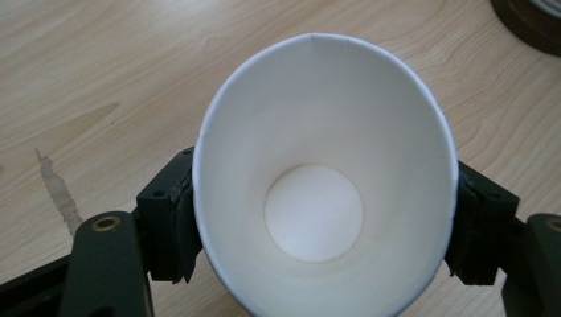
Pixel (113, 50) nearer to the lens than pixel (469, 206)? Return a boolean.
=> false
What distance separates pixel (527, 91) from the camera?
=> approximately 19.9 cm
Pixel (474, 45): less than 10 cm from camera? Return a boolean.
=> false
